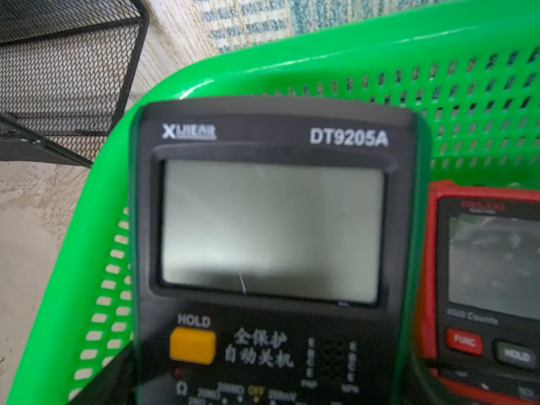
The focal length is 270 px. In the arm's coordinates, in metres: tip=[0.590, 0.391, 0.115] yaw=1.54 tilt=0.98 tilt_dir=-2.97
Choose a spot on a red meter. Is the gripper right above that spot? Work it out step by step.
Red meter: at (539, 281)
Spot straight below the gripper: (263, 356)
Gap right in the picture ≈ 0.105 m
Gap up in the picture ≈ 0.025 m
Picture right, in the arm's axes = (cos(yaw), sin(yaw)) = (cos(1.54), sin(1.54)) = (0.031, 1.000)
Picture up, in the arm's axes = (-sin(yaw), cos(yaw)) = (-1.000, 0.031)
Move = gap right * picture right + gap up * picture up = 0.105 * (0.031, 1.000) + 0.025 * (-1.000, 0.031) = (-0.022, 0.106) m
New position = tip + move = (0.590, 0.391) + (-0.022, 0.106) = (0.568, 0.497) m
Length of the move = sqrt((-0.022)^2 + 0.106^2) = 0.108 m
Lined up (within 0.02 m)? 0.108 >= 0.02, so no
